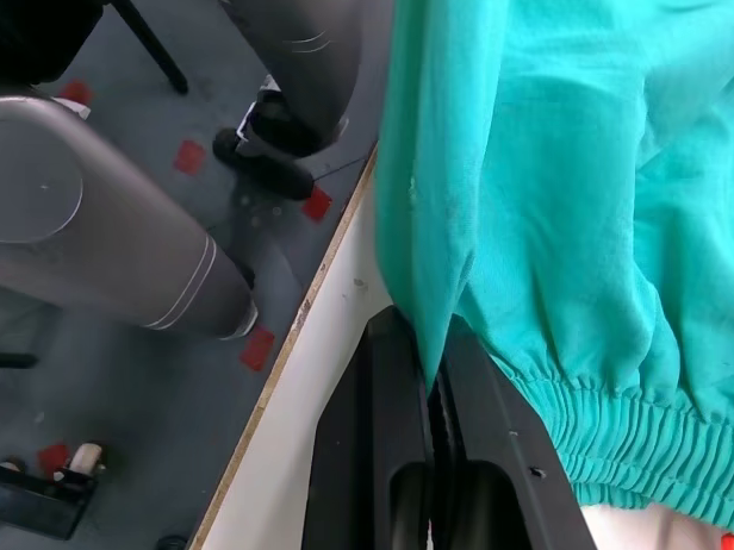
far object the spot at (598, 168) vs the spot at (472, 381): spot at (598, 168)
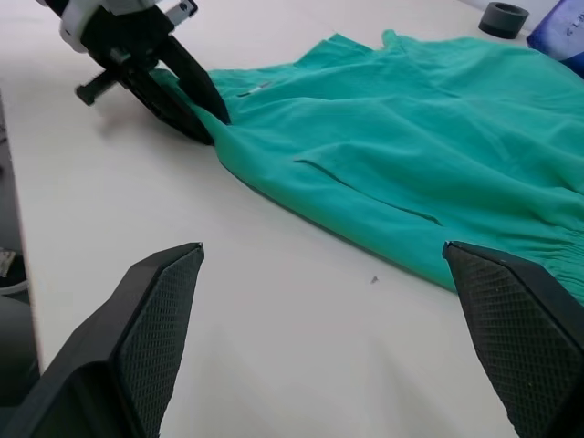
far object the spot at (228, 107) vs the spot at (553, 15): spot at (553, 15)
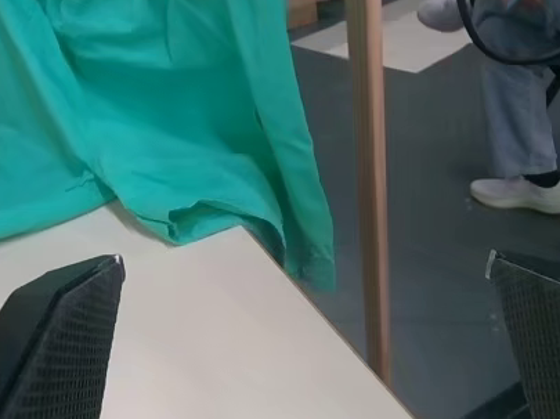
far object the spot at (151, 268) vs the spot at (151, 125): spot at (151, 125)
